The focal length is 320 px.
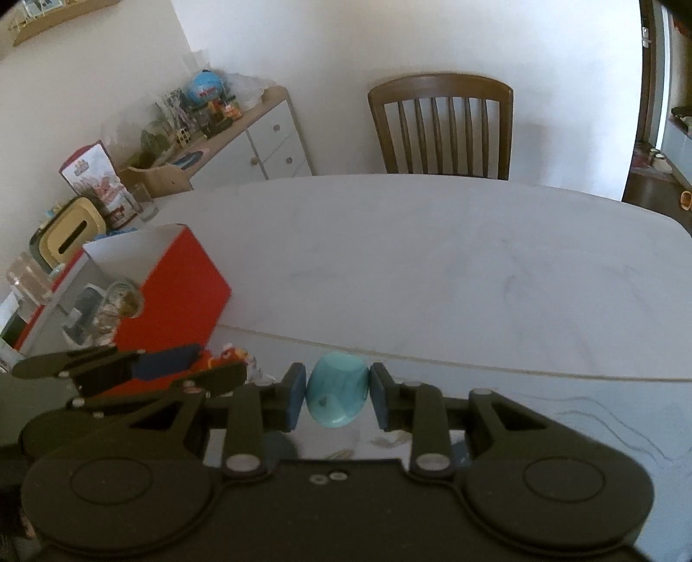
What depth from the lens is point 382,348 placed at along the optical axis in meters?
0.280

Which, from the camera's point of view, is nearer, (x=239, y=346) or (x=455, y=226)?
(x=239, y=346)

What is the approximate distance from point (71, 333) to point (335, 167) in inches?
43.28

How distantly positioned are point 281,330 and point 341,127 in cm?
98.8

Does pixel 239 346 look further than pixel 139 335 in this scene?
Yes

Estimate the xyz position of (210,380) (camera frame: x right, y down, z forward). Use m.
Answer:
(-0.074, 0.049, 0.172)

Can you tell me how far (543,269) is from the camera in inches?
11.30

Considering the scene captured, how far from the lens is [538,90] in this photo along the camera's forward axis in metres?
0.715

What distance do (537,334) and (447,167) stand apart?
0.902 metres

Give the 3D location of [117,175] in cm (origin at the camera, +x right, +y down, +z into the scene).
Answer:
(-51.0, -27.7, 57.6)

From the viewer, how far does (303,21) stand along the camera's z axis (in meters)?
0.765

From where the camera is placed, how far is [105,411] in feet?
0.352

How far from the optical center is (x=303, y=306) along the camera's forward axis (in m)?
0.337

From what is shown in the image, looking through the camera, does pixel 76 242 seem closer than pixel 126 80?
Yes

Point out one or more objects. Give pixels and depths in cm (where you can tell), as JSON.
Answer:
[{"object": "toy horse", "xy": [224, 356]}, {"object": "glass jar", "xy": [116, 307]}, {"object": "teal egg-shaped cup", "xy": [337, 395], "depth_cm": 12.5}]

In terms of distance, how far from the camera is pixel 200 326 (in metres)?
0.325

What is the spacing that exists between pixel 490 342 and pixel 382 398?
7.47 inches

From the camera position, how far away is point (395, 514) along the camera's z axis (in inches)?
1.72
